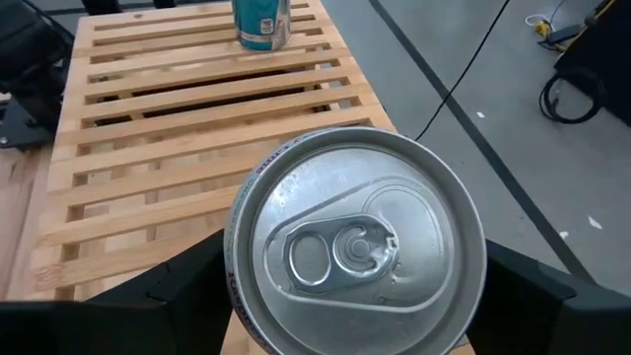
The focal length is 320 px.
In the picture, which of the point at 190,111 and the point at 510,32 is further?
the point at 510,32

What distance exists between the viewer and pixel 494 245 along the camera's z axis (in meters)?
0.085

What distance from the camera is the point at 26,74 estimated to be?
37.5 cm

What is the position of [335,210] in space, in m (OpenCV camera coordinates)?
(0.005, 0.007, 0.075)

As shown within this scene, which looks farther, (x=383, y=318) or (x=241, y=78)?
(x=241, y=78)

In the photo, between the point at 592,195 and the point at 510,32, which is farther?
the point at 510,32

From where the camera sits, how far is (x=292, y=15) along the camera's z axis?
345 millimetres

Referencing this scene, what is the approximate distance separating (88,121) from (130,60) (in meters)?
0.074

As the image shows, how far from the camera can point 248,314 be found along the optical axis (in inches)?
2.76

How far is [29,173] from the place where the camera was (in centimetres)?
41.1

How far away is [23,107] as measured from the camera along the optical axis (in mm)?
410

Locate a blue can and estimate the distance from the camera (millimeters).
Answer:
(262, 23), 279 millimeters

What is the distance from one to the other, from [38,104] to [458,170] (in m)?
1.526

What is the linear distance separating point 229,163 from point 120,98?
124mm

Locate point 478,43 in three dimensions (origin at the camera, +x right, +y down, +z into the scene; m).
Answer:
(1.101, -0.893, 2.108)

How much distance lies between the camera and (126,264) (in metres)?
0.184

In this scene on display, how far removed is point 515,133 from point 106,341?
1976 millimetres

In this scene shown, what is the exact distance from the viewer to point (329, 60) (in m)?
0.307
